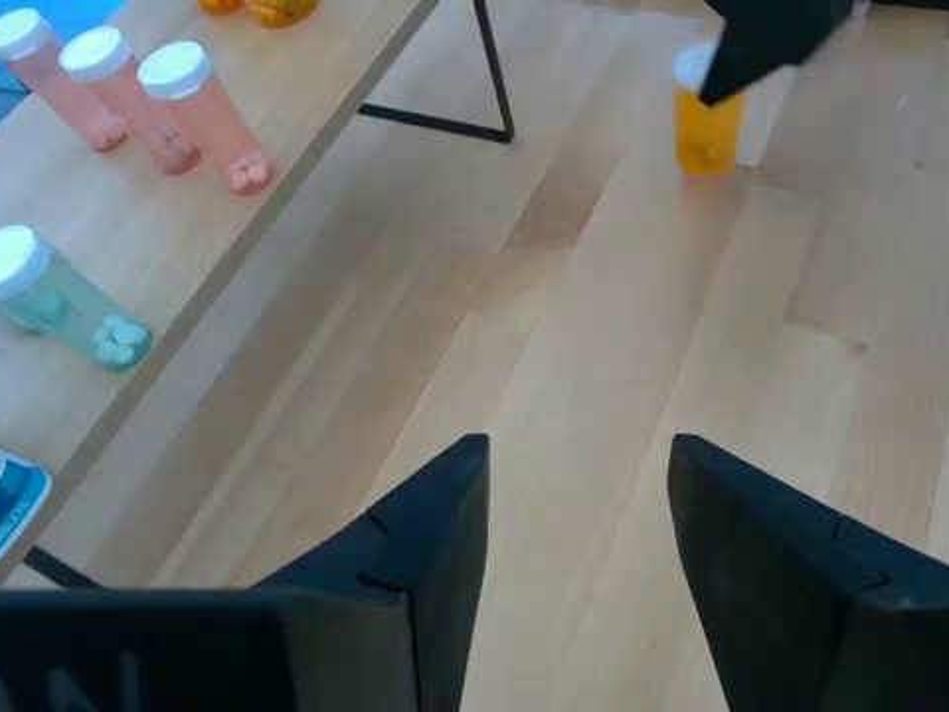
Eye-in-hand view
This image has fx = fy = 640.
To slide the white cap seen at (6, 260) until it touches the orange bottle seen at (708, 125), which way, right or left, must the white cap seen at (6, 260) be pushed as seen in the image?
right
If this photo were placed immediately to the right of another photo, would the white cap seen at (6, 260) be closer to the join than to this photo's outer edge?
yes
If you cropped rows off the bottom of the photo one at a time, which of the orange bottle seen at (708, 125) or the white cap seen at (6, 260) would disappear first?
the white cap
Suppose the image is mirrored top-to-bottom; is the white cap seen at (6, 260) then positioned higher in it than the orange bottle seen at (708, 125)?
yes
